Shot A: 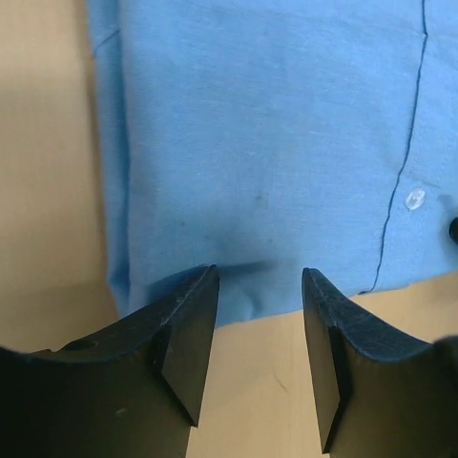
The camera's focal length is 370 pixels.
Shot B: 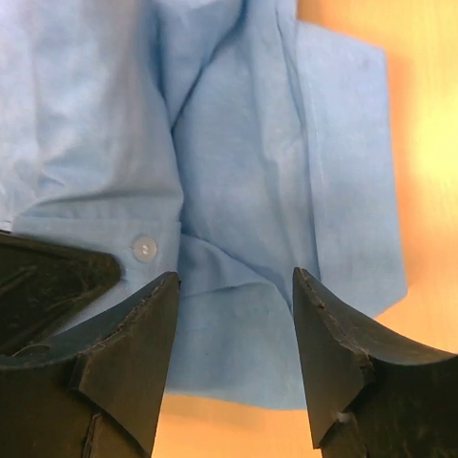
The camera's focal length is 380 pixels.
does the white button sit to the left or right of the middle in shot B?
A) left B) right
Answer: A
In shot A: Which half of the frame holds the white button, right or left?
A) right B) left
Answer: A
